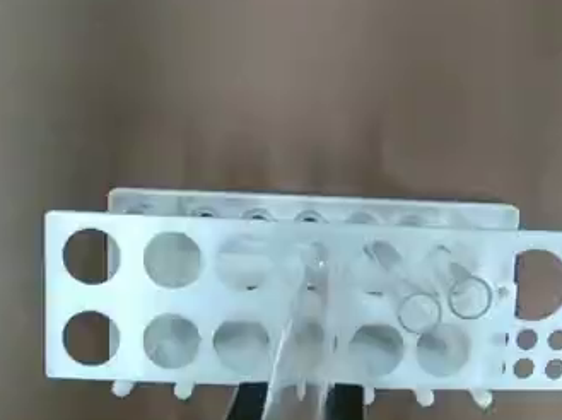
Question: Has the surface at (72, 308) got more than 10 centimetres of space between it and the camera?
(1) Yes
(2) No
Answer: (1)

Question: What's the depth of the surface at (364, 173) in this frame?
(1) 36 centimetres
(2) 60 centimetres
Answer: (1)

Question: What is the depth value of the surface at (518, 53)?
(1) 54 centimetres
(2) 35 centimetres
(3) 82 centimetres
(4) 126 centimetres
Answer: (2)

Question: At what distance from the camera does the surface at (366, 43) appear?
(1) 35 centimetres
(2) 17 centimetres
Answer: (1)

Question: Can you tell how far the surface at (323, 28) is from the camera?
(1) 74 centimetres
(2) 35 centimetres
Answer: (2)

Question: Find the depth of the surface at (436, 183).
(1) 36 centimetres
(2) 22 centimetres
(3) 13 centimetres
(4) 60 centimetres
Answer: (1)

